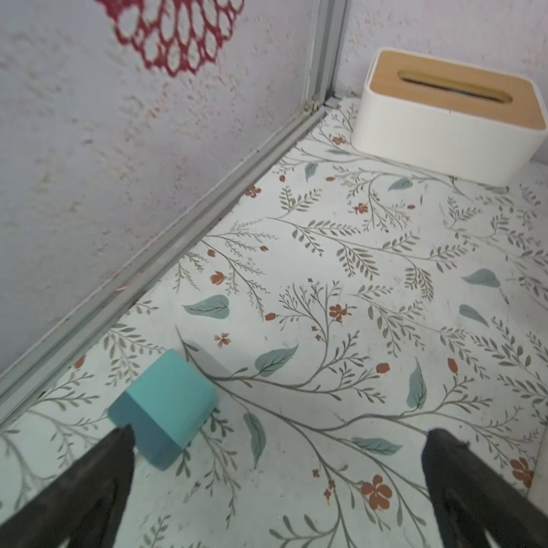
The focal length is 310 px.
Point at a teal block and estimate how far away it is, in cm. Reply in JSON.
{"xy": [165, 408], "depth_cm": 16.4}
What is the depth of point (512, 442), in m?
0.186
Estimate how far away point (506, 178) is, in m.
0.318
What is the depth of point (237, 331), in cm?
22.2
